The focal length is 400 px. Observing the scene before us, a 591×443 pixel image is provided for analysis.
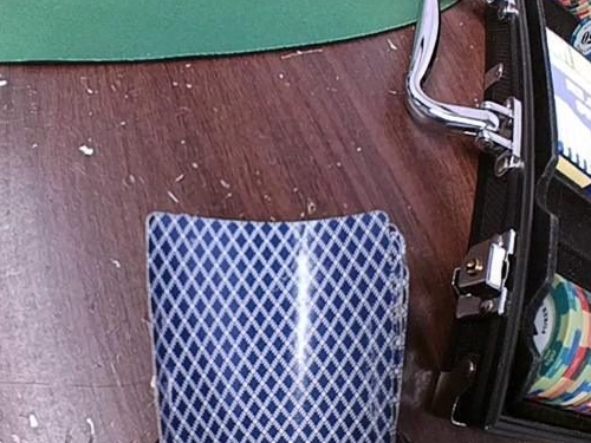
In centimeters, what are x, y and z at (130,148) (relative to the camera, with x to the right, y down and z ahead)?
(-5.3, -2.4, 12.1)

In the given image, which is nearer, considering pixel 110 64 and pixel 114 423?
pixel 114 423

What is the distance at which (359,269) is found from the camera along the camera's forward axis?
0.088m

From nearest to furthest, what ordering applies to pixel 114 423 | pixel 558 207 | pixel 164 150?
pixel 114 423 → pixel 164 150 → pixel 558 207

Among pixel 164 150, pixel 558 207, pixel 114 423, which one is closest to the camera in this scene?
pixel 114 423

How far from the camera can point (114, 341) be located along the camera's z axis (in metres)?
0.103

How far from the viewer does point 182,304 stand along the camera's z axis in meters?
0.081

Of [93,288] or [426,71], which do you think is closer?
[93,288]

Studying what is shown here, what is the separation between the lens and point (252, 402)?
78 millimetres

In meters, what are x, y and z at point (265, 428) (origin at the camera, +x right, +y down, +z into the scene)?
(-0.006, 0.043, 0.077)

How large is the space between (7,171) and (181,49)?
76mm

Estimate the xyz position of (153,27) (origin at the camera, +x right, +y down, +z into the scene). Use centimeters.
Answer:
(-5.3, -7.5, 13.5)

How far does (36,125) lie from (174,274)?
84 millimetres

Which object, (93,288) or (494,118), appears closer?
(93,288)

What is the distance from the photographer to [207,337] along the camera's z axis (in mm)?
79

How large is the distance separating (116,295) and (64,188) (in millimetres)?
39

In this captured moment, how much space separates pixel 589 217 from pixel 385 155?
0.098 metres

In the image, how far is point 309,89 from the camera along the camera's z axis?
144mm

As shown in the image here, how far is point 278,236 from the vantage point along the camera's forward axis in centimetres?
8.9

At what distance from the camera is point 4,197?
106mm

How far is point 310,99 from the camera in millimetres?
143

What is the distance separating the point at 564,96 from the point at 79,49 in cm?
20.1

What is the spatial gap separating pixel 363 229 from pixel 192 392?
52mm
